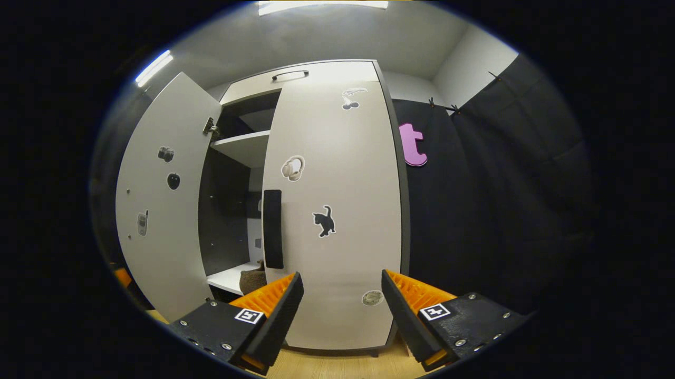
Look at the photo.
The depth at point <280, 283> is 12 centimeters.
Looking at point <300, 111> and the black cat @ <324, 221>, what sits nearer the lens is the black cat @ <324, 221>.
The real-world distance between point <353, 180> and the black cat @ <324, 221> is approximately 10 centimeters.
From the viewpoint of this photo, the shoe cabinet @ <337, 158> is 31 centimeters away.
The estimated distance from the shoe cabinet @ <337, 158> to point <274, 214> is 16 centimeters.
Looking through the camera, point <274, 214> is about 27 centimeters away.
